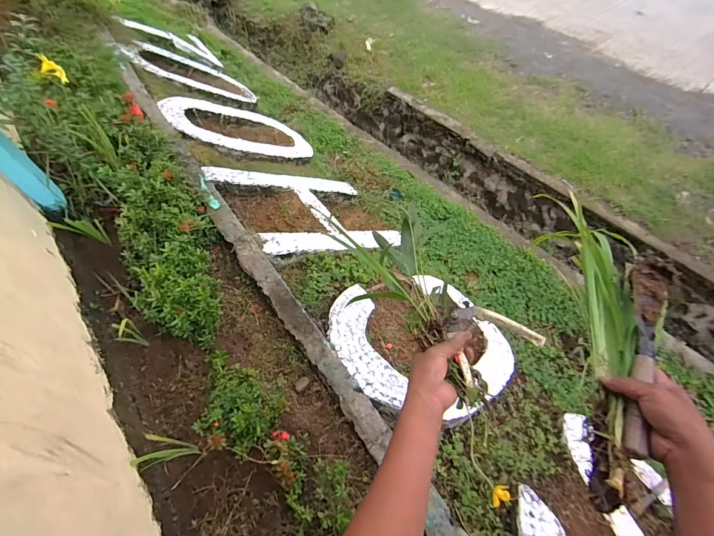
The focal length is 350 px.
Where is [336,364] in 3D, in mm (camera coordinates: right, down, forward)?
(-79, 364, 1333)

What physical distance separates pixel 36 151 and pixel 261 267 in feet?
5.112

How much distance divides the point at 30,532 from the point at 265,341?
0.900 m

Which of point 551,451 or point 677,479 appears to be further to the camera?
point 551,451

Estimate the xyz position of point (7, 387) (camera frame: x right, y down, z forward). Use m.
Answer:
(-0.759, 0.260, 0.763)

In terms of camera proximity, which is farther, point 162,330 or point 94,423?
point 162,330

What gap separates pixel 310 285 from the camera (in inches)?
73.20

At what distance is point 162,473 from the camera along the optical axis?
1138mm

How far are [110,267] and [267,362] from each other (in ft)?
3.277

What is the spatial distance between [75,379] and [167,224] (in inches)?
28.11

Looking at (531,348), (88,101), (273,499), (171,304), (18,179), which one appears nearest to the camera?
(273,499)

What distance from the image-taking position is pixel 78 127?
172.8cm

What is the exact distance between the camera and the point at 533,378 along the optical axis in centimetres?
222.7

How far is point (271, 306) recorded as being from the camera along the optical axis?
4.895ft

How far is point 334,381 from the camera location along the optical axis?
1294mm

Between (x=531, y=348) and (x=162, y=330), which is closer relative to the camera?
(x=162, y=330)

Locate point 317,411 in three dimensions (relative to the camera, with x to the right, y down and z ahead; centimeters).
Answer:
(-14.8, 53.3, 130.7)

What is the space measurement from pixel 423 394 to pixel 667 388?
26.4cm

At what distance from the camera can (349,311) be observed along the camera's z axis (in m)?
1.702

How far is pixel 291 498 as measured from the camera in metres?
1.071

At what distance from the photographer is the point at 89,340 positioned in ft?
4.203

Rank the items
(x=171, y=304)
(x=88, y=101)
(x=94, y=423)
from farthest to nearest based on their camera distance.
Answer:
1. (x=88, y=101)
2. (x=171, y=304)
3. (x=94, y=423)

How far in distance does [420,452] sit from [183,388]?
49.44 inches
